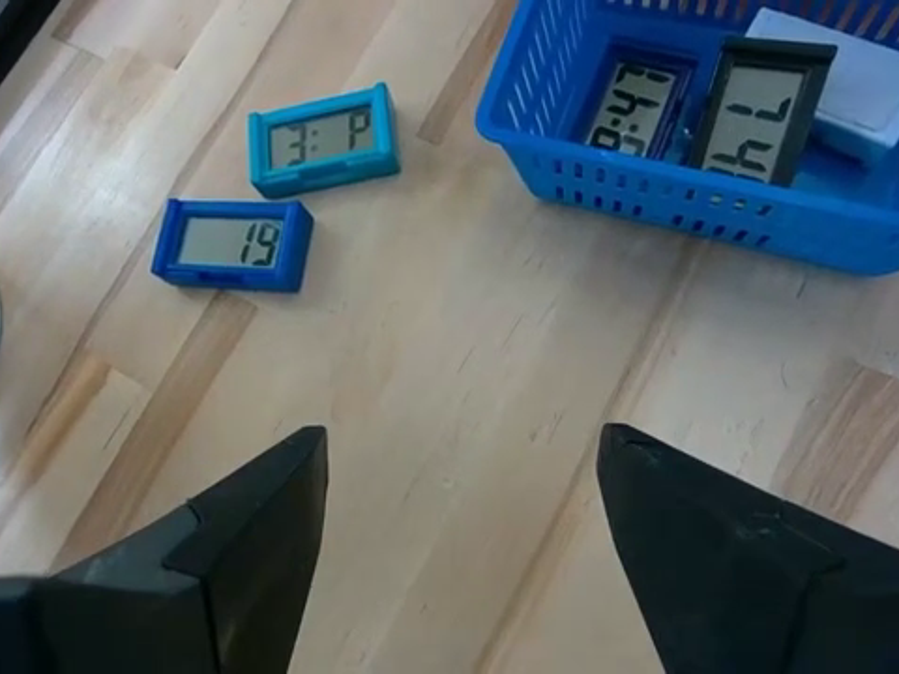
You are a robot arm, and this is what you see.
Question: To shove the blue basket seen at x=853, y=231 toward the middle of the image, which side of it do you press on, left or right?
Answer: Right

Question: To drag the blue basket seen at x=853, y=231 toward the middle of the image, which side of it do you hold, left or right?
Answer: Left

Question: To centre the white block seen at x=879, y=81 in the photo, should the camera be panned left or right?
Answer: Right

